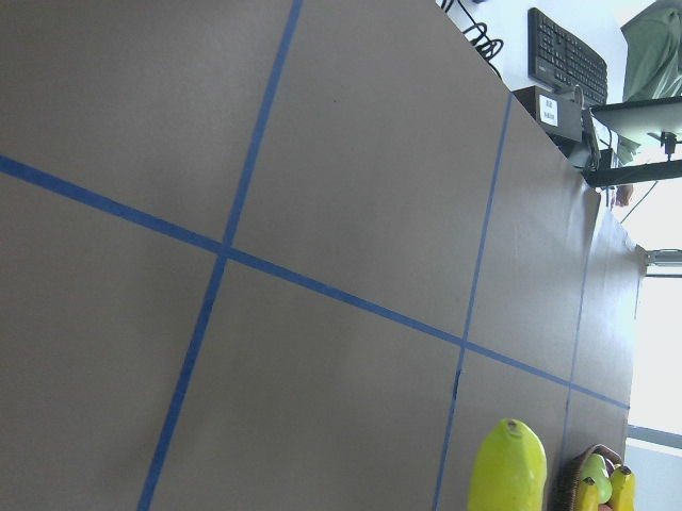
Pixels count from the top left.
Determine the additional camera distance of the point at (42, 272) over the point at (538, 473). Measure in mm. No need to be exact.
89 mm
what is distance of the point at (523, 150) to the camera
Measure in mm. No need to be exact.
799 mm
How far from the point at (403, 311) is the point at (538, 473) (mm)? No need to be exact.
355 mm
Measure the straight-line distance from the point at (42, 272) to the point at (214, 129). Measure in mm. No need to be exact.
170 mm
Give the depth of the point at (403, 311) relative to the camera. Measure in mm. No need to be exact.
582 mm
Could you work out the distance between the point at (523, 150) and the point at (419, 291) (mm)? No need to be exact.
350 mm
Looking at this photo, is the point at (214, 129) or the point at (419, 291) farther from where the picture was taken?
The point at (419, 291)
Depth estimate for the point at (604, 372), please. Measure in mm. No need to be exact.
1084 mm
